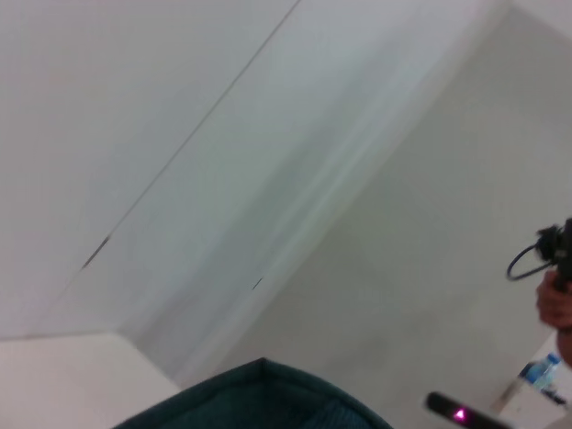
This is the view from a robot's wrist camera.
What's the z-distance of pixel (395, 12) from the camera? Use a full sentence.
Pixel (395, 12) appears at a camera distance of 0.857 m.
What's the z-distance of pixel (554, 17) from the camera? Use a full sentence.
Pixel (554, 17) appears at a camera distance of 1.640 m.
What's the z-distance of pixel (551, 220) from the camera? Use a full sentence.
Pixel (551, 220) appears at a camera distance of 1.629 m.
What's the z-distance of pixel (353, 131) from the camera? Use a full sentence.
Pixel (353, 131) appears at a camera distance of 1.116 m.
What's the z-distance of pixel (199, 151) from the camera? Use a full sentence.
Pixel (199, 151) appears at a camera distance of 0.642 m.
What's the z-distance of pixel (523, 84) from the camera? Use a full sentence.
Pixel (523, 84) appears at a camera distance of 1.662 m.
